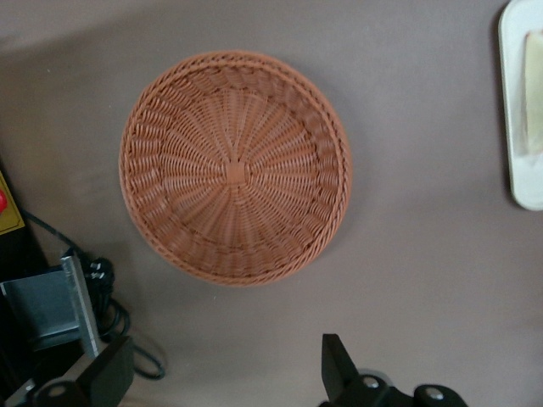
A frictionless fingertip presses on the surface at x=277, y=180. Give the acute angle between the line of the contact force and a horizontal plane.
roughly 88°
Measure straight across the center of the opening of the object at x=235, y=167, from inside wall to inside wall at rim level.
roughly 0.276m
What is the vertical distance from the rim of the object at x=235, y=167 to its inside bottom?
roughly 0.045m
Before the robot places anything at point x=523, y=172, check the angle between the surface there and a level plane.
roughly 1°
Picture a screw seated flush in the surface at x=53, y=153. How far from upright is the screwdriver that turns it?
roughly 0°
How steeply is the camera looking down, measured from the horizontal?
roughly 77°
